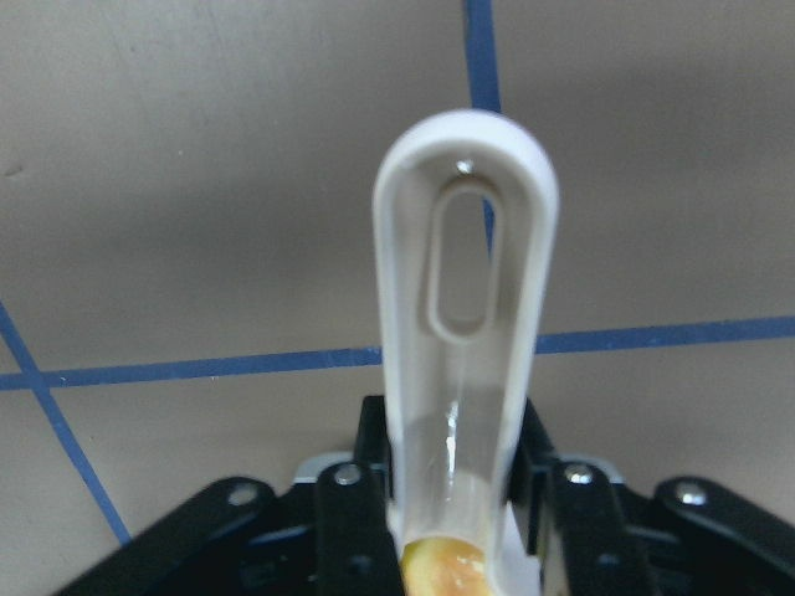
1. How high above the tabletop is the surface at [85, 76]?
It's 0 mm up.
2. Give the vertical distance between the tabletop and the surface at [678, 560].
It's 149 mm up.
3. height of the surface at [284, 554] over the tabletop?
It's 157 mm up.
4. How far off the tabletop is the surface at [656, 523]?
Its height is 145 mm.
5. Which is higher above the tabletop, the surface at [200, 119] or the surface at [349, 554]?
It's the surface at [349, 554].
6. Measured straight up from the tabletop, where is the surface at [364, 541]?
It's 165 mm up.
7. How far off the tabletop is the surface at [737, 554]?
It's 155 mm up.
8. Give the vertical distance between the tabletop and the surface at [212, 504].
It's 159 mm up.
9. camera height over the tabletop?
The camera is at 226 mm.
